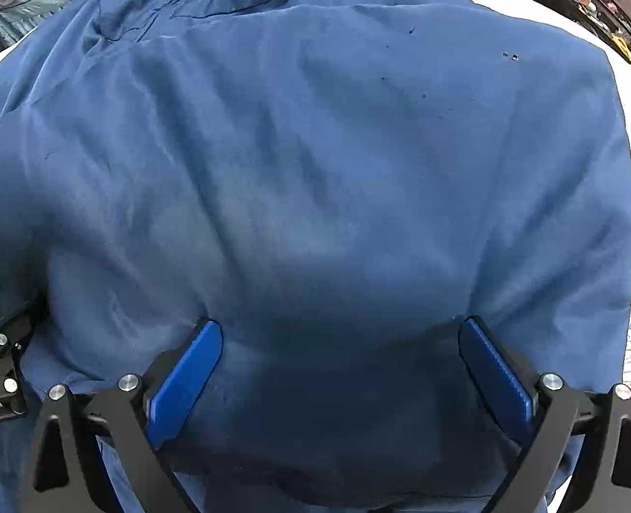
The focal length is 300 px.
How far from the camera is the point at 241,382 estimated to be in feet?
0.349

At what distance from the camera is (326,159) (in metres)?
0.099

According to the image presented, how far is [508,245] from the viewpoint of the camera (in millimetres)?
96

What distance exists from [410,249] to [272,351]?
0.062 m

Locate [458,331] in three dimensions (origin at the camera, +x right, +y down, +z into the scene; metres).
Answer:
(0.053, 0.029, 0.100)

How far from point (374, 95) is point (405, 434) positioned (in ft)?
0.427

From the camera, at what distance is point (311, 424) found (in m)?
0.101

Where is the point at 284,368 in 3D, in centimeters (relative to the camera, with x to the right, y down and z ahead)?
(-1.2, 4.2, 10.7)

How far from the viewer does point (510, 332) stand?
0.095 metres

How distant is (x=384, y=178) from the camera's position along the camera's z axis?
0.322 ft

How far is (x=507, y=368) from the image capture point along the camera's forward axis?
2.80 inches

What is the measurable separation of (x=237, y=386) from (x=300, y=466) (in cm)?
4.2

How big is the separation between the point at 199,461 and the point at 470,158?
0.547 ft

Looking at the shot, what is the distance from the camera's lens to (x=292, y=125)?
10.0cm

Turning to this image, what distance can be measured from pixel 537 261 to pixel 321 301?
0.086m

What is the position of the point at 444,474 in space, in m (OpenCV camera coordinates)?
(0.050, 0.091, 0.090)

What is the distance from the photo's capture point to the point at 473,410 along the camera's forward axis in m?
0.096

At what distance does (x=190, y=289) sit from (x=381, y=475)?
0.350 ft
